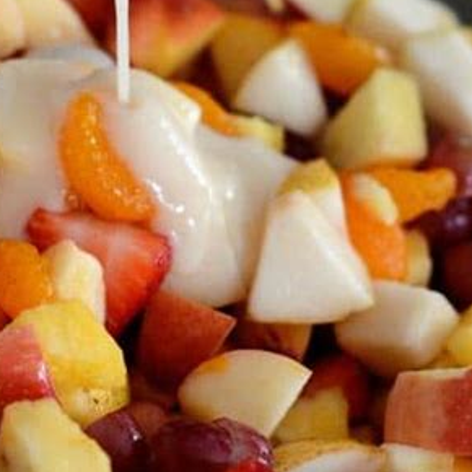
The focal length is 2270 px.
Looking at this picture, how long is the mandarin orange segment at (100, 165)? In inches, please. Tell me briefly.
Roughly 1.1 inches.
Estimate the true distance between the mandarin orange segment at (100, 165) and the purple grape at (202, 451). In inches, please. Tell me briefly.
It comes to 3.0 inches.
